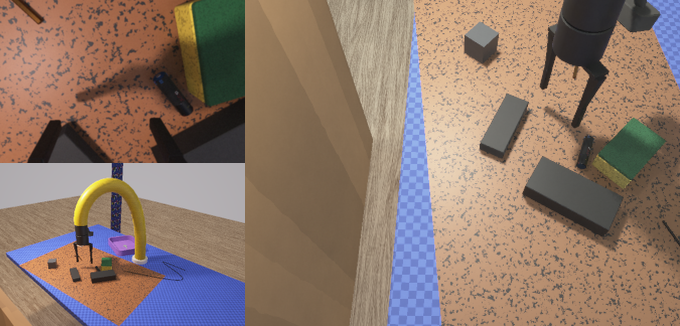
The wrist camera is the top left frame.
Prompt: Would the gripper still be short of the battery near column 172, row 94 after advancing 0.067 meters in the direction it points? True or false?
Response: False.

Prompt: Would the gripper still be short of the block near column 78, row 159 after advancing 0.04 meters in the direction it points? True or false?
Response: False.

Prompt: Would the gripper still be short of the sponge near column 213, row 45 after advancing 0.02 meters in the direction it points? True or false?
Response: False.

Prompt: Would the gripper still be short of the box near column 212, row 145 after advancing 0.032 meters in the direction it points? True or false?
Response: False.

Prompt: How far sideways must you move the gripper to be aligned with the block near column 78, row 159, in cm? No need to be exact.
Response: left 3

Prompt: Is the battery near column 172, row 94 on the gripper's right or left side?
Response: right

